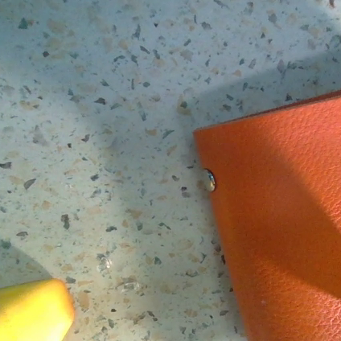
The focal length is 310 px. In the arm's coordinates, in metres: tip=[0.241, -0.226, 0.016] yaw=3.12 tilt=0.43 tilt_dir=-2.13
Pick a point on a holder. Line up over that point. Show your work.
Holder: pixel (332, 230)
Going straight down, the gripper lands at: (210, 285)
Error right in the picture ≈ 0.031 m
Error up in the picture ≈ 0.022 m
Picture right, in the arm's axes = (cos(yaw), sin(yaw)) = (cos(3.12), sin(3.12)) = (-1.000, 0.022)
Picture up, in the arm's axes = (-sin(yaw), cos(yaw)) = (-0.022, -1.000)
Move = error right × picture right + error up × picture up = 0.031 × (-1.000, 0.022) + 0.022 × (-0.022, -1.000) = (-0.031, -0.021) m
Target = tip + move = (0.241, -0.226) + (-0.031, -0.021) = (0.210, -0.247) m
Distance to move = √((-0.031)² + (-0.021)²) = 0.037 m
Lined up to begin with (within 0.02 m)? 0.037 ≥ 0.02, so no
